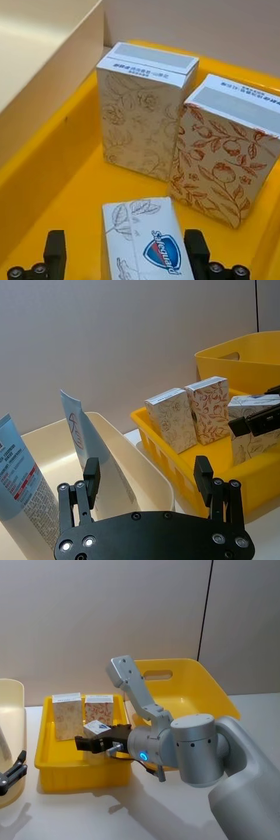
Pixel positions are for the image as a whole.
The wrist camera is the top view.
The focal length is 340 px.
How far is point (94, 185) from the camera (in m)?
0.29
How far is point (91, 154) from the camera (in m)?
0.31
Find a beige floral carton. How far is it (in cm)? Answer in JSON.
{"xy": [142, 110], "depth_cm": 24.0}
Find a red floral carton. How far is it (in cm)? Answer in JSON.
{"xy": [227, 148], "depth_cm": 20.7}
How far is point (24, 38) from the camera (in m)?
0.44
